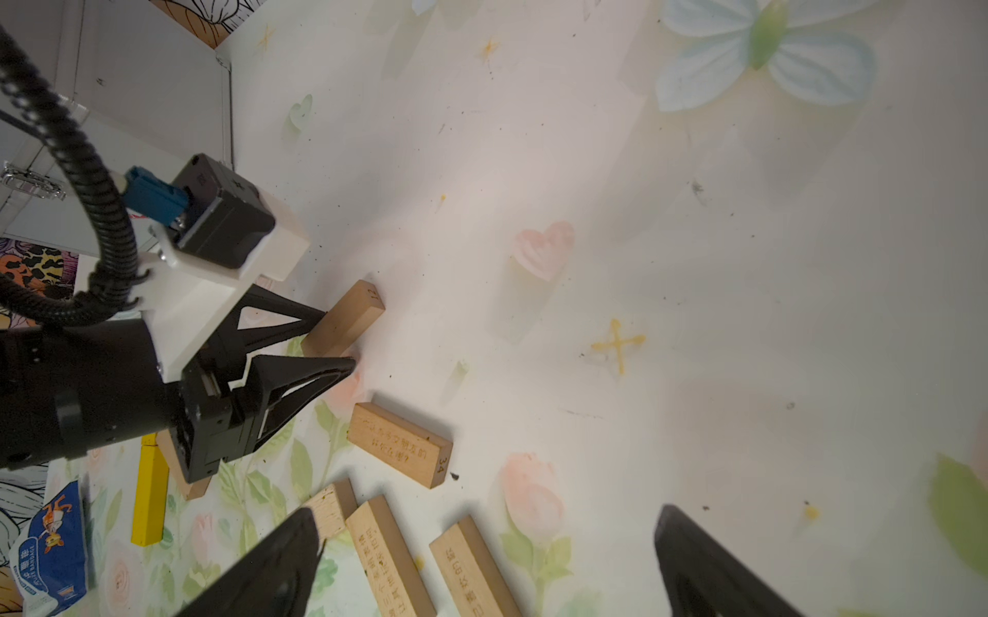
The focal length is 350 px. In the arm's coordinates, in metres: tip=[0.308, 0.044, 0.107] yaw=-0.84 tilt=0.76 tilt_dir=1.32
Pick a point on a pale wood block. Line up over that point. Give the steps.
Pale wood block: at (399, 442)
Where the gripper would land: (577, 451)
Offset right in the image ≈ -0.108 m
Offset up in the image ≈ -0.002 m
Image right, in the arm's axes = (cos(yaw), sin(yaw)) = (cos(-0.84), sin(-0.84)) = (0.667, -0.745)
Image up, in the arm's axes = (-sin(yaw), cos(yaw)) = (0.745, 0.667)
Move = offset right × image right + offset up × image up = -0.108 × (0.667, -0.745) + (-0.002) × (0.745, 0.667) = (-0.074, 0.079) m
New position = tip + move = (0.308, 0.044) + (-0.074, 0.079) = (0.234, 0.123) m
Distance to move = √((-0.074)² + 0.079²) = 0.108 m
Lined up already (within 0.02 m)? 0.108 ≥ 0.02, so no
